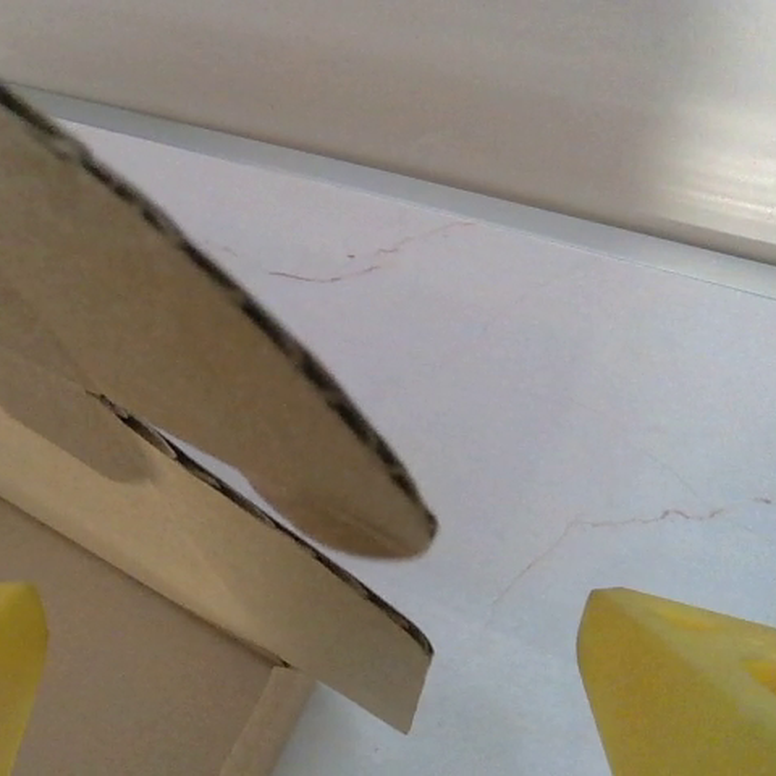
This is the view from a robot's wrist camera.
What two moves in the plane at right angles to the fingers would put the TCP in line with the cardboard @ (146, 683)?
The horizontal and vertical correction to target the cardboard @ (146, 683) is 6.7cm left and 15.3cm down.
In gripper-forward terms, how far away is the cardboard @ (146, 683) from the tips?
Along the gripper's pointing direction, the cardboard @ (146, 683) lies ahead of the fingertips by 10.8cm.
